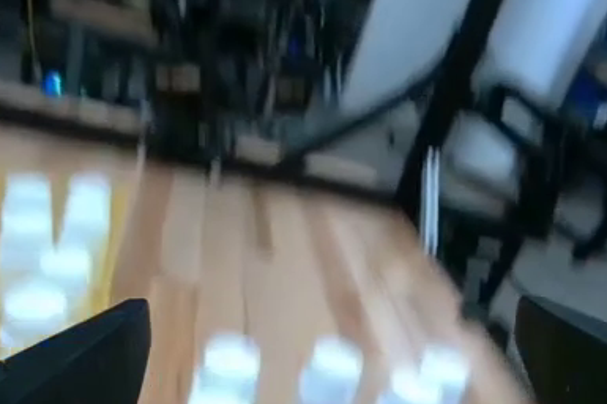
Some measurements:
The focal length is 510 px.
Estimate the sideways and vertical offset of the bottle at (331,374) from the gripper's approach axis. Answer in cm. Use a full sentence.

To center the bottle at (331,374) on the tool axis, the gripper moves 1.4 cm to the right and 14.1 cm down.

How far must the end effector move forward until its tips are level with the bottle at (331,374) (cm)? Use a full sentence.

Along where the gripper points, the separation between its tips and the bottle at (331,374) is 18.0 cm.

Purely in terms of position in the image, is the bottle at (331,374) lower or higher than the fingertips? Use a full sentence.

The bottle at (331,374) is lower in the image.

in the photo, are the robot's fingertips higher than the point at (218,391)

Yes.

